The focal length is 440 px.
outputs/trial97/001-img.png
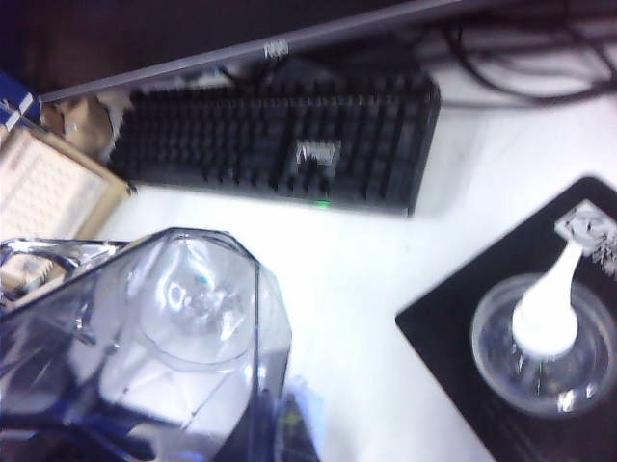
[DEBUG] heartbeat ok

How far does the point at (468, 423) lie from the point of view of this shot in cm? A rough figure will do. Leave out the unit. 33
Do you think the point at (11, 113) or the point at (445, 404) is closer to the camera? point at (445, 404)
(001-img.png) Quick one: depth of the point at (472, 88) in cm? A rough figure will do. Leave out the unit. 44
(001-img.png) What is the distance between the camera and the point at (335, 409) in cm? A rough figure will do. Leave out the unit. 38
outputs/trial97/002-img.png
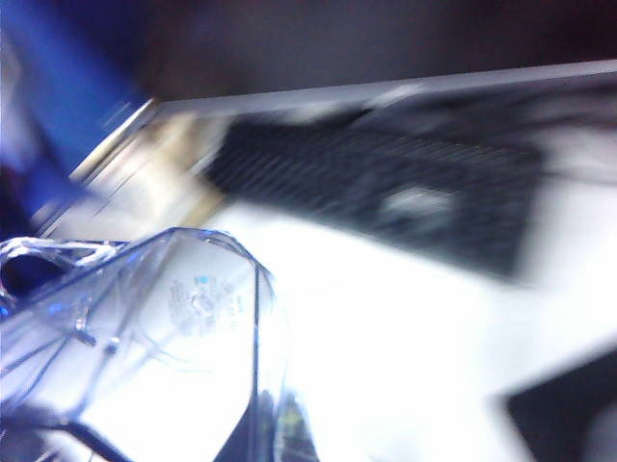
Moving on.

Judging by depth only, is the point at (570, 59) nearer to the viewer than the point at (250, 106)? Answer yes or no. Yes.
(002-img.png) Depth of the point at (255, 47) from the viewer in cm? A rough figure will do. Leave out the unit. 36
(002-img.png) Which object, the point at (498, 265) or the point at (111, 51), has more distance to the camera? point at (111, 51)
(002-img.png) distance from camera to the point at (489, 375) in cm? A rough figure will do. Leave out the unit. 36
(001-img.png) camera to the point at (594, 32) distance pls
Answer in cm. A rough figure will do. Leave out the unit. 40
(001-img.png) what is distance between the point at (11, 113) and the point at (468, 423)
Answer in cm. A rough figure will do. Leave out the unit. 57
